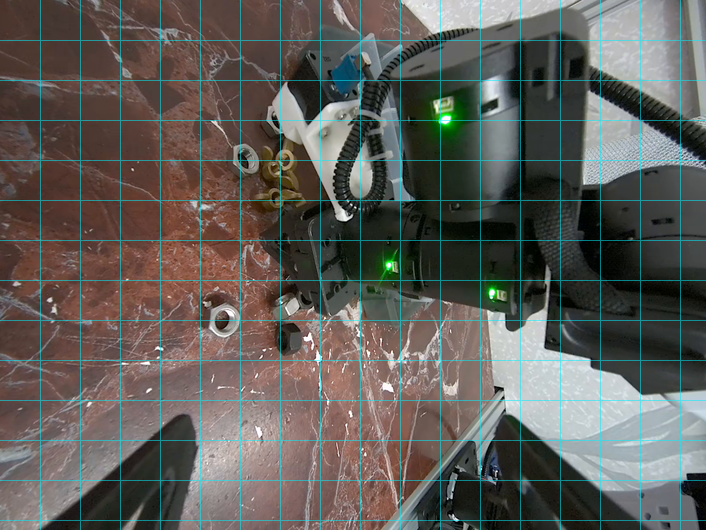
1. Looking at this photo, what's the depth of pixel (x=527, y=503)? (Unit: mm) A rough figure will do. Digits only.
82
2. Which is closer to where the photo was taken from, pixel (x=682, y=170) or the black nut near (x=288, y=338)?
pixel (x=682, y=170)
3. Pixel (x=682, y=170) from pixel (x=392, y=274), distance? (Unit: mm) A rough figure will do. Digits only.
138
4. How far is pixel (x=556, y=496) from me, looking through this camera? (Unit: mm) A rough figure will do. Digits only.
70
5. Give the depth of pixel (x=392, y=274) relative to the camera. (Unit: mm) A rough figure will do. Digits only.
184
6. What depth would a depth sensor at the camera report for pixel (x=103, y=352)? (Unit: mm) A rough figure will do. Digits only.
183
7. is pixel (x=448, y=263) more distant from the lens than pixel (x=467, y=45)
yes
